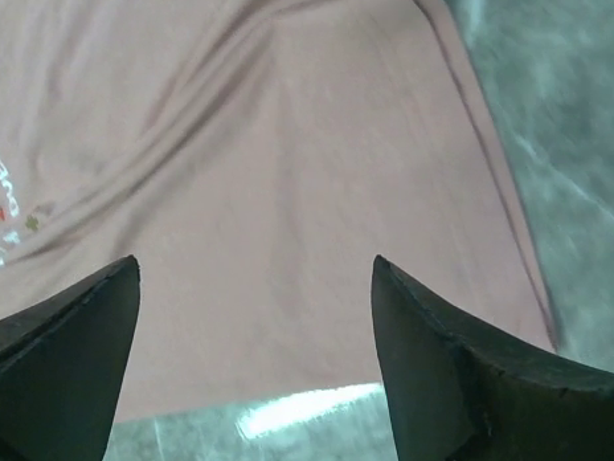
From where the camera stands, is pixel (266, 147) or pixel (608, 231) closer?
Answer:
pixel (608, 231)
Depth to pixel (183, 400), please. (in mm) Leave out the unit.
Answer:
328
Measure the straight-line distance from pixel (267, 290) to pixel (608, 231). (in mm) Leave out the unit.
Answer:
167
